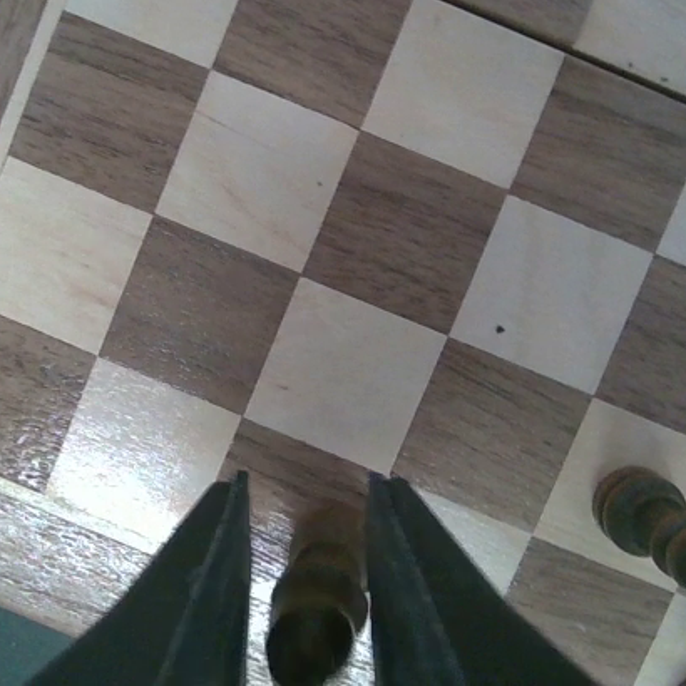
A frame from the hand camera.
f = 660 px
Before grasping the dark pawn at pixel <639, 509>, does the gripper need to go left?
no
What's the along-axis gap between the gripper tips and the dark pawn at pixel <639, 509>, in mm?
~17 mm
